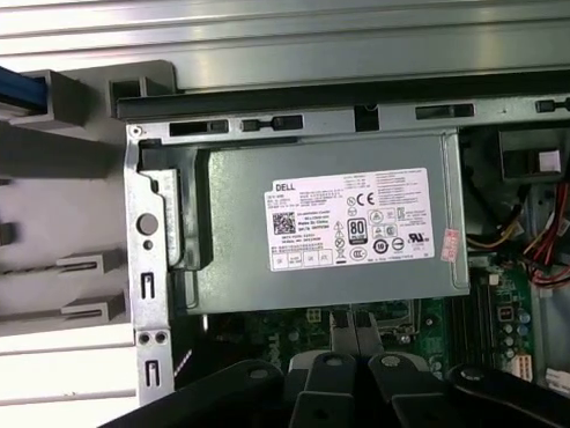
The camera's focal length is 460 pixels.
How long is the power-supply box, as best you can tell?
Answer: About 11.8 cm.
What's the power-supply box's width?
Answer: It's about 7.5 cm across.
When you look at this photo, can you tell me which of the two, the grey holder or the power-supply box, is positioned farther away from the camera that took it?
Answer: That's the grey holder.
